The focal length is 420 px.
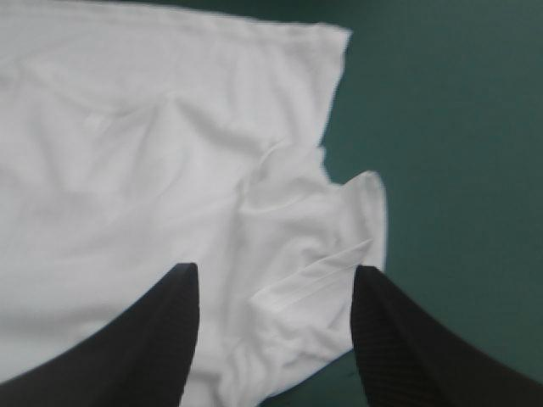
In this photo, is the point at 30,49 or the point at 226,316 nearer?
the point at 226,316

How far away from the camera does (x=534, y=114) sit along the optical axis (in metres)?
0.342

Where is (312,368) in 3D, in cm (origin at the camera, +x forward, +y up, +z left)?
(27.2, -11.9, -2.7)

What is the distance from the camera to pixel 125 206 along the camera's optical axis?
1.088 ft

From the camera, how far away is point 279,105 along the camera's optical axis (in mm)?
365

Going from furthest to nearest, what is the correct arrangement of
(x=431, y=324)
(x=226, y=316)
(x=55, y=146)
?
(x=55, y=146) > (x=226, y=316) > (x=431, y=324)

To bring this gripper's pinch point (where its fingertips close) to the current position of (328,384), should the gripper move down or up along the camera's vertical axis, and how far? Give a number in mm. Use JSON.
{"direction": "down", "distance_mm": 96}

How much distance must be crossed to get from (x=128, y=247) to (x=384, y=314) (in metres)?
0.261

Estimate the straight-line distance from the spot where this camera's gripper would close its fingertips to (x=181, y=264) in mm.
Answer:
28

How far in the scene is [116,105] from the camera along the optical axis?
37.8 cm

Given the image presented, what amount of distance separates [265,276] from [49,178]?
198 mm

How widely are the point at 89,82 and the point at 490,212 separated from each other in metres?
0.358

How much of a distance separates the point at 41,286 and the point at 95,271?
0.127 feet

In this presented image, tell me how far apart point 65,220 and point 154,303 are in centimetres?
27.3

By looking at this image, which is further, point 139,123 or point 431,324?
point 139,123

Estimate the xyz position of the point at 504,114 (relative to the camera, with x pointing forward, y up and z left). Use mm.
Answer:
(344, 57, -190)

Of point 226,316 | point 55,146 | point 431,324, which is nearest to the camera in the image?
point 431,324

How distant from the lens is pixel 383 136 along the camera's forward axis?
0.345 meters

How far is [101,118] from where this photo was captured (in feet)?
1.224

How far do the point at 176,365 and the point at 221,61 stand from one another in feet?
1.093

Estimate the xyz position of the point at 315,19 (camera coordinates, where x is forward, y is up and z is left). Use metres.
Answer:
(0.408, 0.160, -0.043)

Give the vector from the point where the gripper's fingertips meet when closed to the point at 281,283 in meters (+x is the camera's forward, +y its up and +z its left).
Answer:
(0.176, -0.039, -0.006)

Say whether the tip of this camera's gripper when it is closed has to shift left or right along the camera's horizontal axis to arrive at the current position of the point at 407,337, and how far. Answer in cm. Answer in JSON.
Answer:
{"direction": "right", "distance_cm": 2.5}

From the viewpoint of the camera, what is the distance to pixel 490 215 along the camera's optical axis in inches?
12.14

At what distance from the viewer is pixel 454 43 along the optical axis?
38.0 cm

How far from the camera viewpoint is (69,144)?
1.189 feet

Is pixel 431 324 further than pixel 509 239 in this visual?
No
